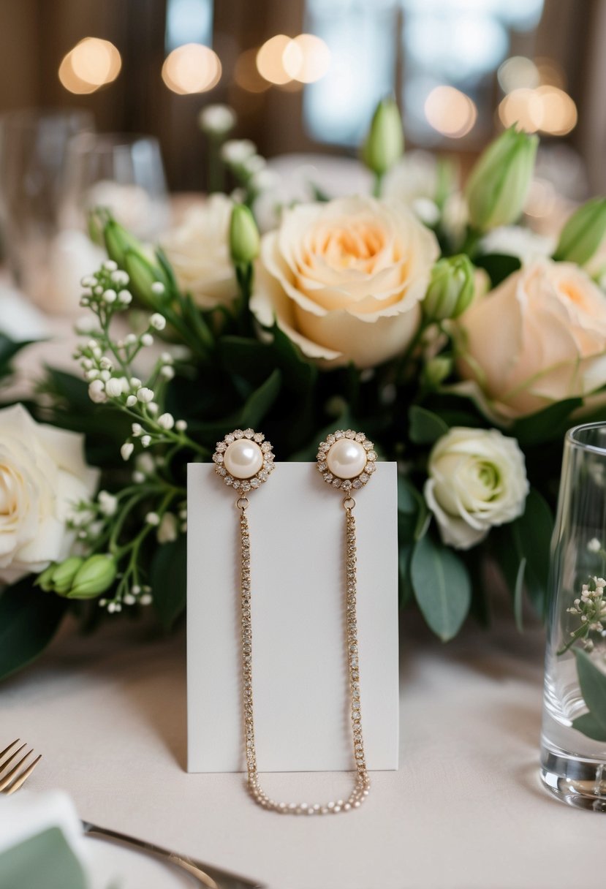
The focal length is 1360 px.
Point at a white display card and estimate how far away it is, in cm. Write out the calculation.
Location: (289, 622)
Opposite edges: (289, 769), (292, 465)
Apparent size = sqrt((292 - 289)^2 + (769 - 465)^2) = 304 px
Real size ≈ 10.4 cm
Depth = focal length * real size / apparent size = 1360 * 10.4 / 304 = 46.5 cm
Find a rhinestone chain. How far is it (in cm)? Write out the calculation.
Location: (354, 678)
Opposite edges: (244, 497), (311, 814)
Apparent size = sqrt((311 - 244)^2 + (814 - 497)^2) = 324 px
Real size ≈ 11.0 cm
Depth = focal length * real size / apparent size = 1360 * 11.0 / 324 = 46.2 cm
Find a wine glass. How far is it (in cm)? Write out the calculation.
Location: (115, 182)
Opposite edges: (66, 160), (168, 206)
Apparent size = sqrt((168 - 66)^2 + (206 - 160)^2) = 112 px
Real size ≈ 7.2 cm
Depth = focal length * real size / apparent size = 1360 * 7.2 / 112 = 87.4 cm
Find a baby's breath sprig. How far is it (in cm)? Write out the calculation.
Location: (145, 441)
Opposite edges: (110, 259), (142, 604)
Apparent size = sqrt((142 - 110)^2 + (604 - 259)^2) = 346 px
Real size ≈ 12.8 cm
Depth = focal length * real size / apparent size = 1360 * 12.8 / 346 = 50.3 cm
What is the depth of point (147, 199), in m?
0.89
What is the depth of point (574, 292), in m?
0.53
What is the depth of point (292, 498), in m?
0.46
